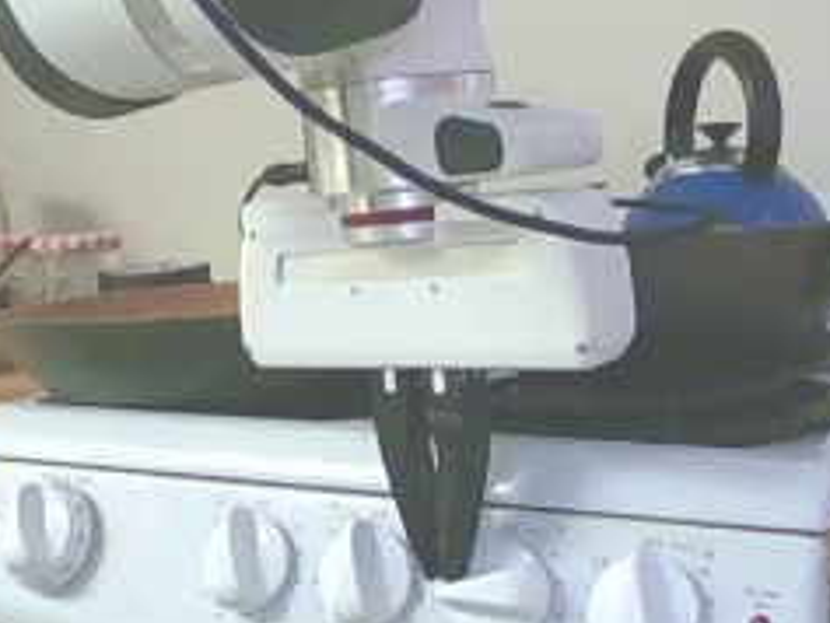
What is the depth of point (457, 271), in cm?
58.3
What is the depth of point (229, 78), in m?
0.539
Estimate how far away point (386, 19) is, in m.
0.534
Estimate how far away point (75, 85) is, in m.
0.572
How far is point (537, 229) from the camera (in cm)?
54.8
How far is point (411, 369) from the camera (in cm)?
61.6
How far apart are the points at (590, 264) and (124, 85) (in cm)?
20.1
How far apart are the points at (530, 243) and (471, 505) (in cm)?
13.4
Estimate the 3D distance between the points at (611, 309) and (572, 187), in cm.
5.2
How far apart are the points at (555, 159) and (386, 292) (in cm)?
10.4
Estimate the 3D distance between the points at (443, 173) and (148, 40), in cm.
12.7
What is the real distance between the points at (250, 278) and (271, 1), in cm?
19.3
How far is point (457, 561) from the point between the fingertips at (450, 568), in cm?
1.2
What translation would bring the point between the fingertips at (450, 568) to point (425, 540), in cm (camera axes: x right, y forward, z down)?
-1.1, -0.8, -1.4
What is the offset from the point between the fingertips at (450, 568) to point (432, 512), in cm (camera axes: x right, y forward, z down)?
-0.8, -1.3, -2.7
